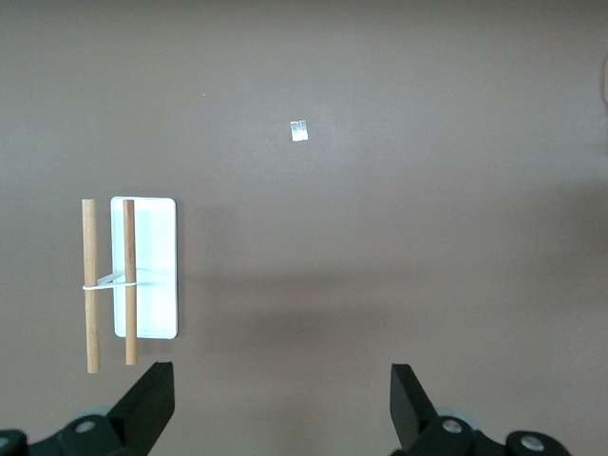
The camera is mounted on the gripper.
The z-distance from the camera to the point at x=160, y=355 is six hundred twenty-eight millimetres.
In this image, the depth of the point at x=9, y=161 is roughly five hundred ninety-three millimetres.
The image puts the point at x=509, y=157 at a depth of five hundred eighty-four millimetres.
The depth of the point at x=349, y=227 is six hundred millimetres.
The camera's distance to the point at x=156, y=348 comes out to six hundred twenty-six millimetres.
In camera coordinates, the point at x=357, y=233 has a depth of six hundred one millimetres.
